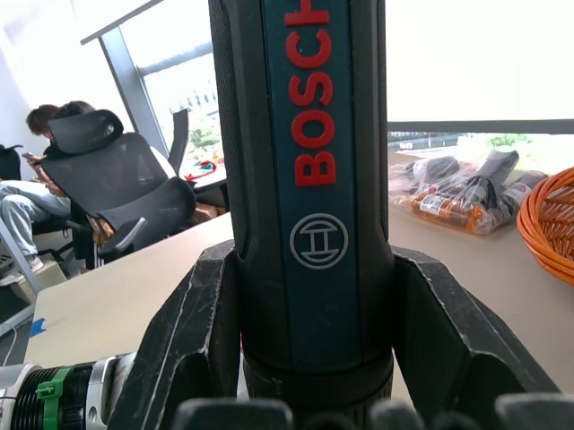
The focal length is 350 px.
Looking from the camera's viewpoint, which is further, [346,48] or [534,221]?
[534,221]

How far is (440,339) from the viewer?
0.202 feet

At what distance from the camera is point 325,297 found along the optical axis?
72 mm

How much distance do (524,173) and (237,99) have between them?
0.554 m

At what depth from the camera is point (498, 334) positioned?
5.8cm

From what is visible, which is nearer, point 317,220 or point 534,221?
point 317,220

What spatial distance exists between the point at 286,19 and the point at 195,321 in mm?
55

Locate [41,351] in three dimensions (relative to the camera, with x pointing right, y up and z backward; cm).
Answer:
(-31.9, -18.1, -45.1)

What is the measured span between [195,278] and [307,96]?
0.042 metres

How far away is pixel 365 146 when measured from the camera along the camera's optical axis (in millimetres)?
66

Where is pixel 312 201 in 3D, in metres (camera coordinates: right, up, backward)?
(0.005, 0.002, -0.067)

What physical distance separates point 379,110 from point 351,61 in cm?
1.1

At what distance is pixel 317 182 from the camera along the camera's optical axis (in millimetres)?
66

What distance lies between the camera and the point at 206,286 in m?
0.069

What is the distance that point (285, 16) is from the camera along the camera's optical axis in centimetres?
6.1

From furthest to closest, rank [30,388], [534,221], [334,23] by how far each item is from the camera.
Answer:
1. [534,221]
2. [30,388]
3. [334,23]

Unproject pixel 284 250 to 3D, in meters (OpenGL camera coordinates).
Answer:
(0.000, -0.008, -0.070)

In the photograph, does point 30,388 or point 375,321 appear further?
point 30,388

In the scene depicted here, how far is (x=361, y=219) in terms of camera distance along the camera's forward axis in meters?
0.069

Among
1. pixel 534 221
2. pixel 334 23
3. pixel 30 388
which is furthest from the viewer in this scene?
pixel 534 221

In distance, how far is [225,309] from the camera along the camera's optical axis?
2.74 inches

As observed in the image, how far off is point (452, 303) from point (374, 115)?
3.7cm

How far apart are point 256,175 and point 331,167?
0.014 m
